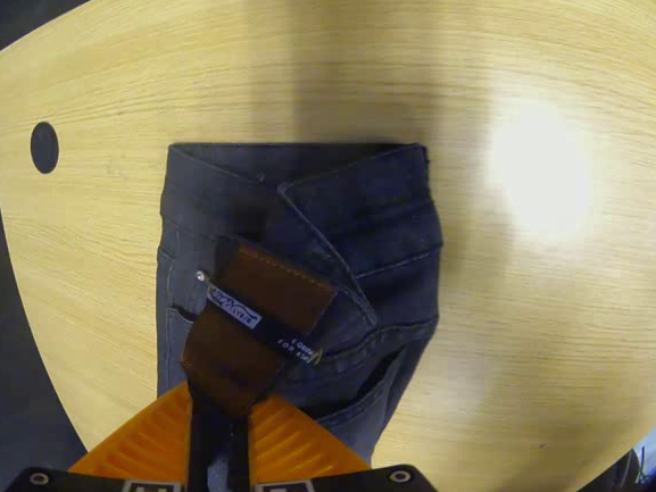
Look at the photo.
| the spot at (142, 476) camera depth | 0.067 m |
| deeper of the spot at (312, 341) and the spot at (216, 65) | the spot at (216, 65) |
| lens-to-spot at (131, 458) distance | 0.073 m |
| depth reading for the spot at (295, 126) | 0.198 m |
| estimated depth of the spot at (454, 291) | 0.203 m |
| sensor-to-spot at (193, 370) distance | 0.121 m |
